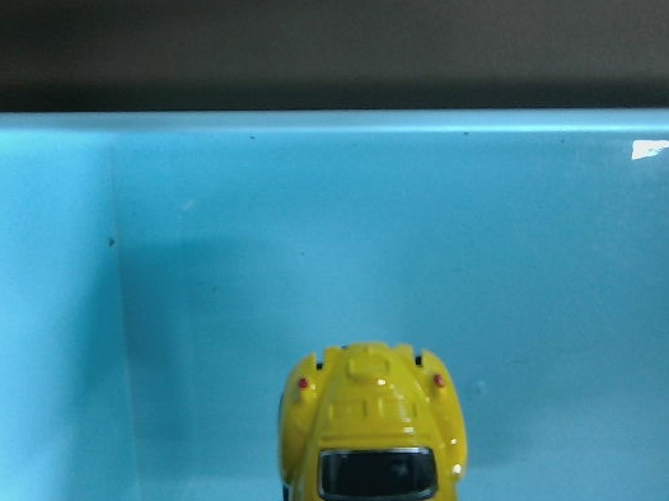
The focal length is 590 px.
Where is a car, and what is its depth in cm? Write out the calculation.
Position in the image: (372, 418)
Edges: (279, 434), (464, 434)
Size in pixels = 464 - 279 = 185 px
Real size ~ 4.4 cm
Distance from the camera = focal length * real size / size in pixels = 590 * 4.4 / 185 = 14.0 cm
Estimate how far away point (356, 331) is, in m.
0.244
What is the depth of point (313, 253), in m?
0.238
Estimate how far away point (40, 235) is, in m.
0.196
